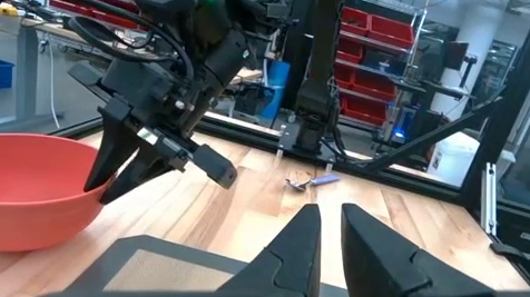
**Question:** How far do I shift left or right to line up with the red bowl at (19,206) (millimeters)?
**Answer:** Left 229 mm

**Question:** Along the gripper's pointing direction, would the red bowl lie beyond a 90 mm advance? Answer yes or no.
**Answer:** Yes

